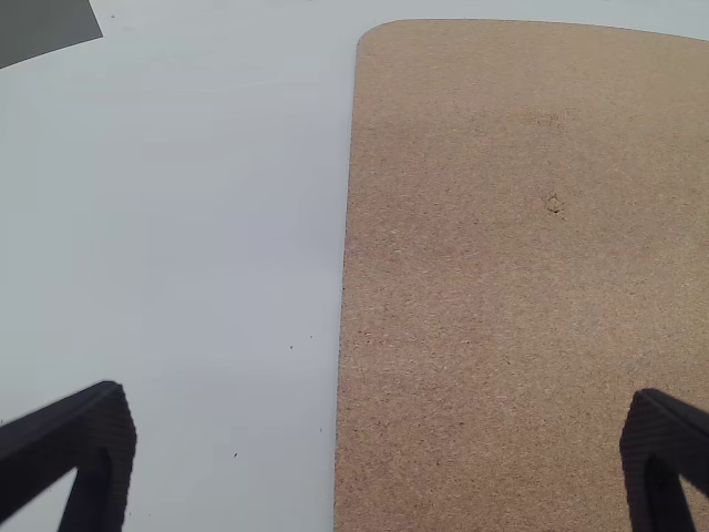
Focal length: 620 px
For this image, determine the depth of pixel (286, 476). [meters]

0.278 meters, roughly.

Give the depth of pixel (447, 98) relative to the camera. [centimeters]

That's 39.5 centimeters.

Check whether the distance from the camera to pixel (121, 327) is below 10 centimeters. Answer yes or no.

No.

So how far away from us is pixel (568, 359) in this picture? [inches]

It's roughly 11.7 inches from the lens.

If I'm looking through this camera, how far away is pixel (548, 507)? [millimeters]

The camera is 259 millimeters from pixel (548, 507).

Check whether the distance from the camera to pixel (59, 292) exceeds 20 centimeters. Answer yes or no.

Yes.

